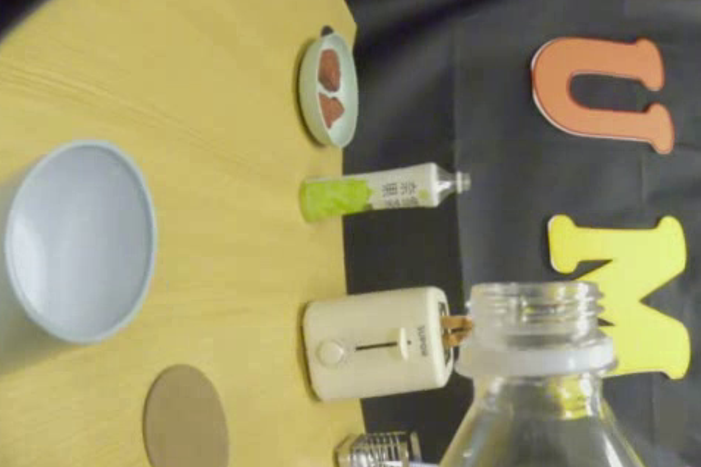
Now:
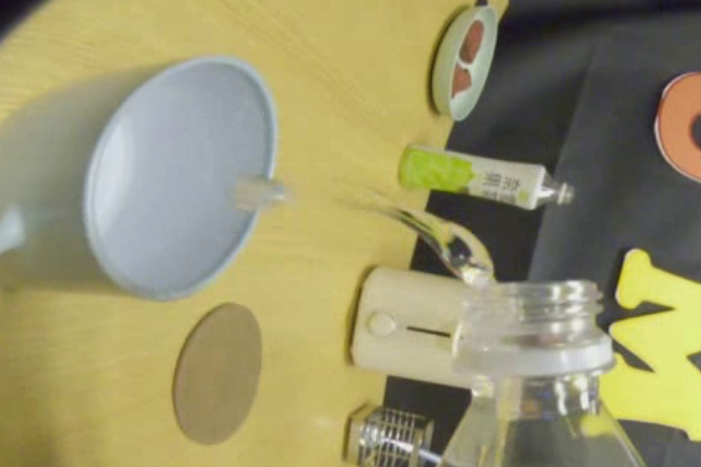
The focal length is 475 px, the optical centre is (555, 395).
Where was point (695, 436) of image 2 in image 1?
[676, 374]
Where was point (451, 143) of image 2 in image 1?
[346, 169]
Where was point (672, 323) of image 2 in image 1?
[615, 274]
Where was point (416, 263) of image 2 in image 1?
[350, 289]
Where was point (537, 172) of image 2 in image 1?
[428, 169]
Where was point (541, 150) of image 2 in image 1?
[434, 150]
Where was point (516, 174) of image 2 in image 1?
[410, 177]
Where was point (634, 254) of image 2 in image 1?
[556, 221]
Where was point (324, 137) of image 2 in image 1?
[214, 192]
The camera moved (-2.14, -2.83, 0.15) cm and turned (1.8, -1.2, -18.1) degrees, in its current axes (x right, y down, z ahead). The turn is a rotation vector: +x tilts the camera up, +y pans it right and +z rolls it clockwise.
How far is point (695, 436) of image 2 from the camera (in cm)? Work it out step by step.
In image 1: (676, 374)
Lens distortion: too large to triangulate
Estimated depth ≈ 91.4 cm
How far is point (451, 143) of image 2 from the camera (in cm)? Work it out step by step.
In image 1: (346, 169)
Lens distortion: too large to triangulate
Estimated depth ≈ 66.5 cm
